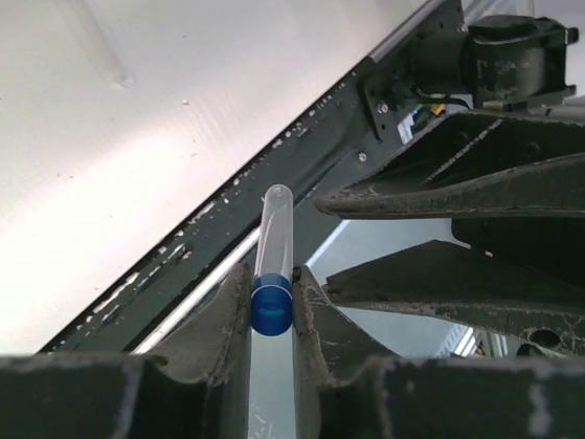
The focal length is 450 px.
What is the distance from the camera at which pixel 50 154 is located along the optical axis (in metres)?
0.265

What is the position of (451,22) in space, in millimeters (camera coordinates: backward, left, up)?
(-521, -182, 227)

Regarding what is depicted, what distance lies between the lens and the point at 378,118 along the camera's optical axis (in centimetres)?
46.4

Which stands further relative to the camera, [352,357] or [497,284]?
[497,284]

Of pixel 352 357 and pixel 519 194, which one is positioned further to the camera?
pixel 519 194

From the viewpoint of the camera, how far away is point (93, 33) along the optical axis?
26.8 centimetres

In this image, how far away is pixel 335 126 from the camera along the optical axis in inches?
17.03

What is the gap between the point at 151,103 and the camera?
302 millimetres

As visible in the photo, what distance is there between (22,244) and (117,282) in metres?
0.069

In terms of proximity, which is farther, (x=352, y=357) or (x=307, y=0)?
(x=307, y=0)

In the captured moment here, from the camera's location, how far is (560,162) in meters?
0.139

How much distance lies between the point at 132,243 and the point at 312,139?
0.188 meters

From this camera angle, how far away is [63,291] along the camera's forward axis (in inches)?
11.31

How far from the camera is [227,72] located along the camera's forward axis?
339 millimetres

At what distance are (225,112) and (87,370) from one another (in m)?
0.328

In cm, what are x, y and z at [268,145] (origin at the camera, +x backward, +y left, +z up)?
(-38.4, 2.1, 6.3)

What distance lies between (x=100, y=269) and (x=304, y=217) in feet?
0.627
